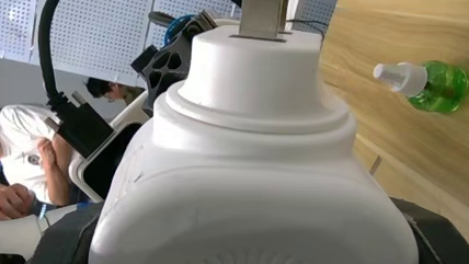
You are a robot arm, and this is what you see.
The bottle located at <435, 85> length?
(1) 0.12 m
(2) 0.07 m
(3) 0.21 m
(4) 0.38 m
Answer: (2)
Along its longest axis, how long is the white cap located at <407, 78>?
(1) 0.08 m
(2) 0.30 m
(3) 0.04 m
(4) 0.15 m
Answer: (3)
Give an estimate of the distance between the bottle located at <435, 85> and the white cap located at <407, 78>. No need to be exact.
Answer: 0.03 m
